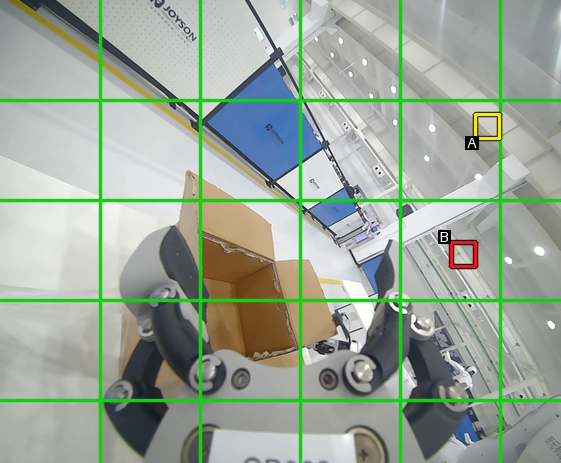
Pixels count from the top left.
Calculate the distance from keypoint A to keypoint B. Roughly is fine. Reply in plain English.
That's roughly 3.5 meters.

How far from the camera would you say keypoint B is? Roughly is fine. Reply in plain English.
Its depth is about 5.9 meters.

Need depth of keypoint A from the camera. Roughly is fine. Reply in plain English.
The camera is 4.2 meters from keypoint A.

